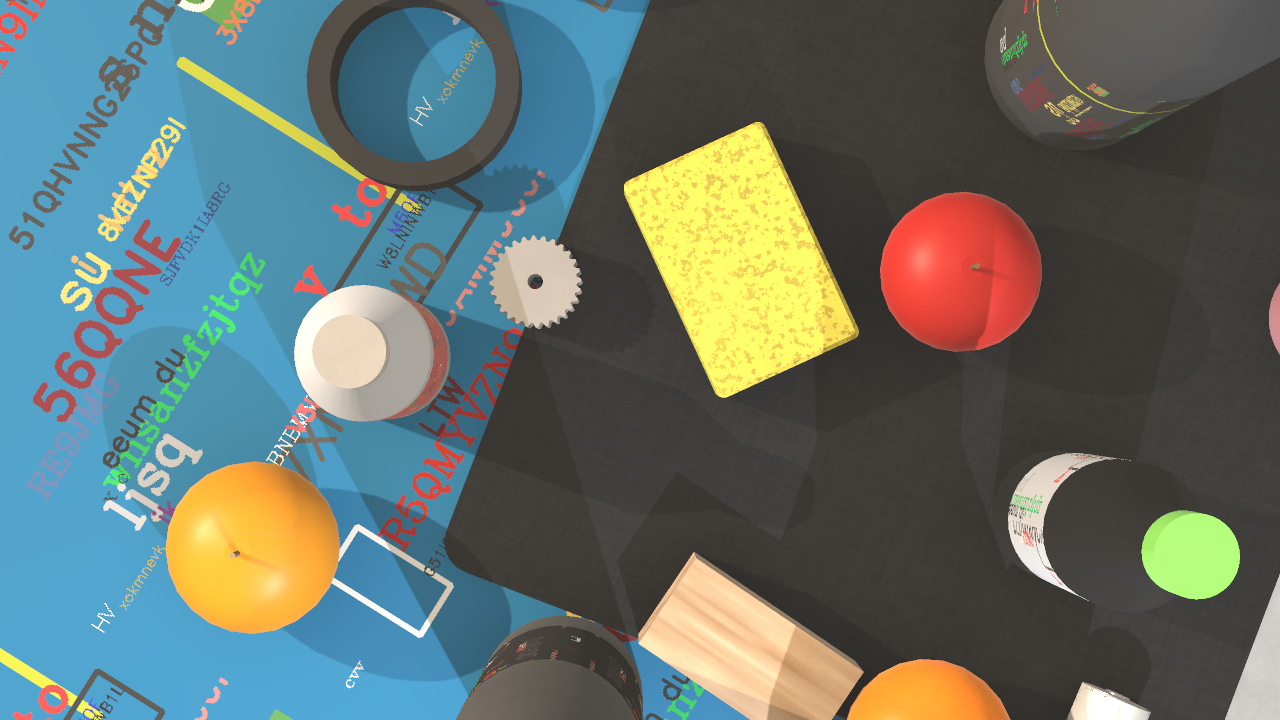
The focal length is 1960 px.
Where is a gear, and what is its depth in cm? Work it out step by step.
Pixel: (529, 267)
Endpoints: (512, 247), (559, 318)
Apparent span = sqrt((559 - 512)^2 + (318 - 247)^2) = 85 px
Actual span ≈ 3.9 cm
Distance = focal length * actual span / apparent span = 1960 * 3.9 / 85 = 89.9 cm
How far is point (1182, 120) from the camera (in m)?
0.92
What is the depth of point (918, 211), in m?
0.87
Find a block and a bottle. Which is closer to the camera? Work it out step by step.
Block: at (746, 648), depth ≈ 87.8 cm
Bottle: at (371, 354), depth ≈ 79.3 cm
Comparison: 79.3 < 87.8
Answer: bottle
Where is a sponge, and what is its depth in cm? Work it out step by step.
Pixel: (740, 260)
Endpoints: (691, 152), (789, 367)
Apparent span = sqrt((789 - 691)^2 + (367 - 152)^2) = 236 px
Actual span ≈ 10.6 cm
Distance = focal length * actual span / apparent span = 1960 * 10.6 / 236 = 88.0 cm
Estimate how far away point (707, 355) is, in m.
0.88
